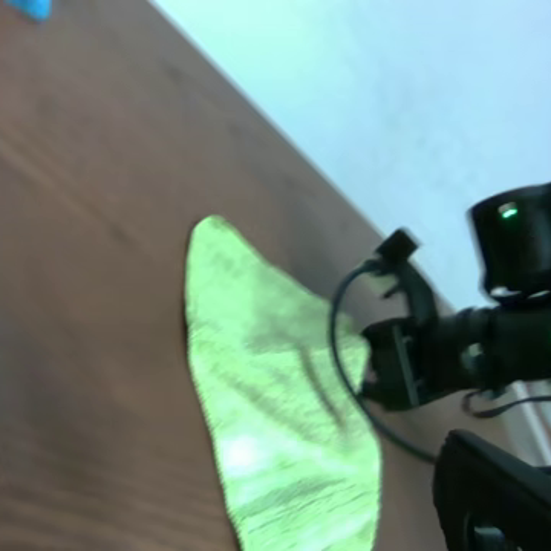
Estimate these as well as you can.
> Going 300 mm along the direction the fingers point: short of the green cloth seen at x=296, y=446 still?
Nope
> Is the green cloth located on the left relative to the gripper in this image?
Nope
